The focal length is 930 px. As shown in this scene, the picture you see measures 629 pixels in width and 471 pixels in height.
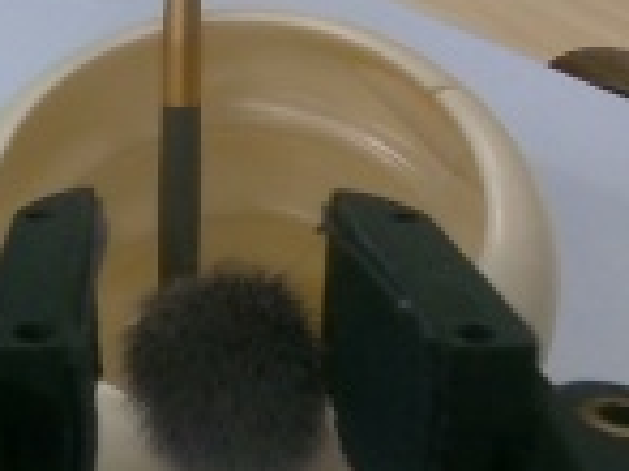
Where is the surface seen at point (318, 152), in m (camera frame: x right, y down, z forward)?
(0.000, -0.017, 0.186)

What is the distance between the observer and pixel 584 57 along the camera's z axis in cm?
34.1

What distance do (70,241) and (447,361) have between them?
39 mm

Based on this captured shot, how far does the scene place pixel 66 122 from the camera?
0.164 m

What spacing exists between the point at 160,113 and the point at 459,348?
0.114 metres

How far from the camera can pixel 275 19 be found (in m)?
0.172

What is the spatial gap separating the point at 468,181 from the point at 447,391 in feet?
0.287

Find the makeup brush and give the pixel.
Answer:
[220, 370]

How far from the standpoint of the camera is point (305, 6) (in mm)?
323

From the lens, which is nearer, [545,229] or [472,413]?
[472,413]

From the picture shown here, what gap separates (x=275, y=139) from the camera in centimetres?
18.6

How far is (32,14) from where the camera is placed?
1.032 feet

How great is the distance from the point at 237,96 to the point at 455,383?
0.115 metres

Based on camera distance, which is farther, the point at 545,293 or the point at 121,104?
the point at 121,104

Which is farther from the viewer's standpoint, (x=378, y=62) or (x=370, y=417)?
(x=378, y=62)

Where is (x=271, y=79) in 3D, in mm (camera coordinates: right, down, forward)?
(-8, -30, 177)

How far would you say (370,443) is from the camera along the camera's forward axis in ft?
0.289

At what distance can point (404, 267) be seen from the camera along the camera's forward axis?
86 mm
